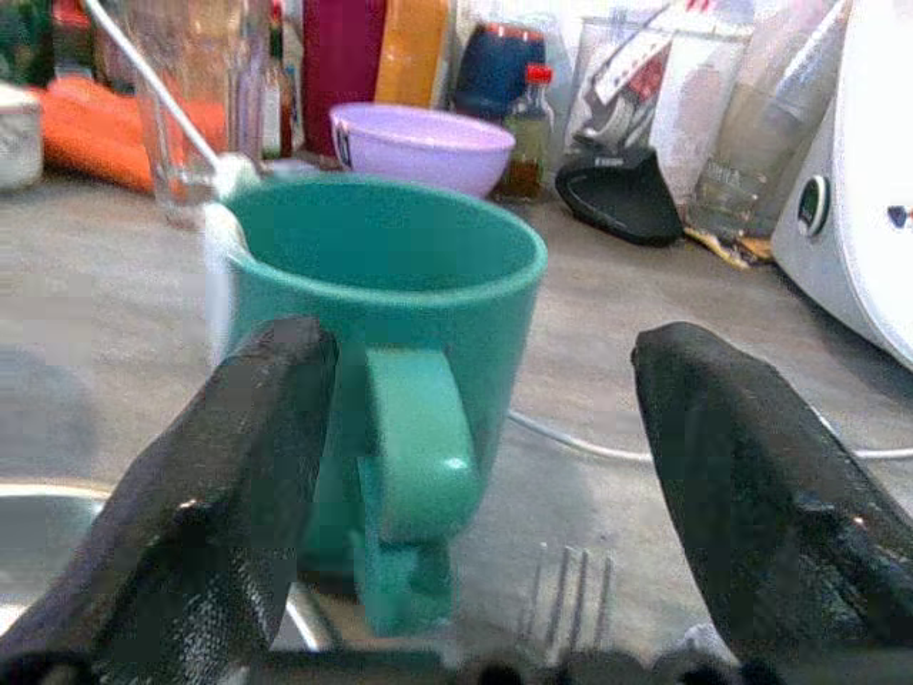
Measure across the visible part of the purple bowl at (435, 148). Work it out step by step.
True size ≈ 12.9 cm
Edges: (332, 128), (505, 163)
Apparent size = √((505 - 332)² + (163 - 128)²) = 177 px
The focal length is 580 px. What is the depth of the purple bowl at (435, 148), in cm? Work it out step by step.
Depth = focal length · true size / apparent size = 580 · 12.9 / 177 = 42.3 cm
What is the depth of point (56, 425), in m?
0.196
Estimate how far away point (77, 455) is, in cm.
18.6
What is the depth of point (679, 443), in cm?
8.5
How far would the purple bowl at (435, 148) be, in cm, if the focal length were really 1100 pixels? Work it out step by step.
Depth = focal length · true size / apparent size = 1100 · 12.9 / 177 = 80.2 cm
